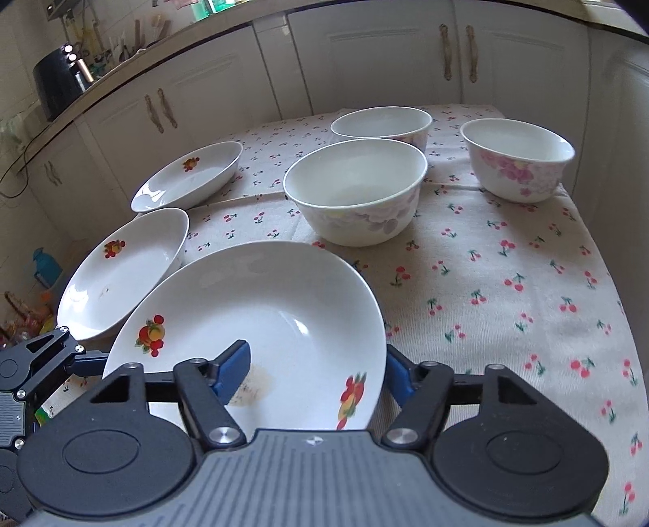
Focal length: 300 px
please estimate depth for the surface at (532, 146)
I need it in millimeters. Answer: 223 millimeters.
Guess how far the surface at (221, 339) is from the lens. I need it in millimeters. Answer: 198 millimeters.
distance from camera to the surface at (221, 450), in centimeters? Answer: 5.2 centimeters.
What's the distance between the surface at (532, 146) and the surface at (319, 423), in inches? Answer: 12.2 inches.
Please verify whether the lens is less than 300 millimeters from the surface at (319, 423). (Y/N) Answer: Y.
